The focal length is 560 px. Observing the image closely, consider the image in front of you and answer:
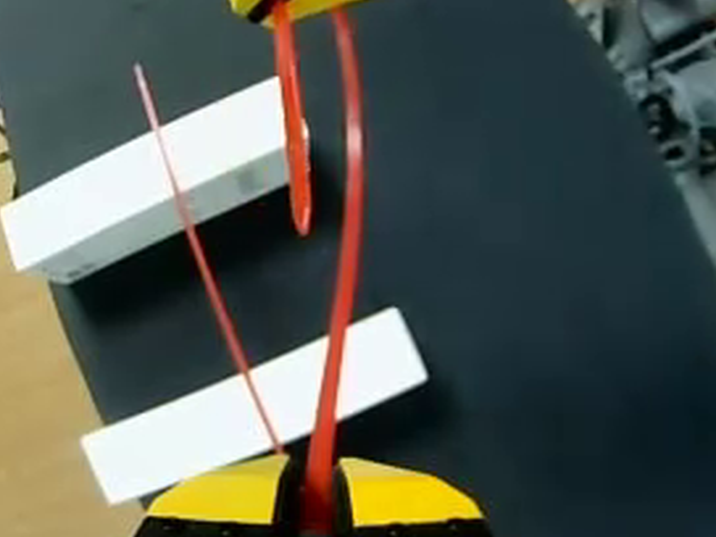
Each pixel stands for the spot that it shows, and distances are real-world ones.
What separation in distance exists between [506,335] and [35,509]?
130.2cm

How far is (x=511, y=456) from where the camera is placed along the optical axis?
53.6 centimetres

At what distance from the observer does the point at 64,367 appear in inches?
48.80

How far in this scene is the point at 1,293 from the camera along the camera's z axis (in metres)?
1.245

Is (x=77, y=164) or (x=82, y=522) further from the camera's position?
(x=82, y=522)

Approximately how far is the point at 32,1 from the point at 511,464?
2.558ft

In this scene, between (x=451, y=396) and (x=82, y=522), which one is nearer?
(x=451, y=396)

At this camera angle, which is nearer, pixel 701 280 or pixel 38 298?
pixel 701 280

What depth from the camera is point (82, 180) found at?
428mm

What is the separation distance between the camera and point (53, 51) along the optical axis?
55.1 centimetres

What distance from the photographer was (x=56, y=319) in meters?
1.252

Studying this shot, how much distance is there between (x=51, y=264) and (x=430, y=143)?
39.1 cm

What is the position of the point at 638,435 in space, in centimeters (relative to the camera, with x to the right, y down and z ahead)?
(31.2, 19.0, 54.8)

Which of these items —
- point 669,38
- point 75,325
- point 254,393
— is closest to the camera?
point 254,393

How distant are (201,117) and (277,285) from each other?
0.592 ft

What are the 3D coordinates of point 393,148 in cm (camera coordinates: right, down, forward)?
(3.7, -12.3, 56.6)

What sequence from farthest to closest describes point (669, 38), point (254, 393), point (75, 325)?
point (669, 38), point (75, 325), point (254, 393)

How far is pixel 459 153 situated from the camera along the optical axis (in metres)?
0.571

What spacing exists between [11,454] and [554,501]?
131.0 cm

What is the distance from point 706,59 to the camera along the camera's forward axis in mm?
1184

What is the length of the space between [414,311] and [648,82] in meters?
1.057

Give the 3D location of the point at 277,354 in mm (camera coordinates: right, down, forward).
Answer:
(-77, 83, 531)

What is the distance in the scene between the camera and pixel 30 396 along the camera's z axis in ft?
4.009
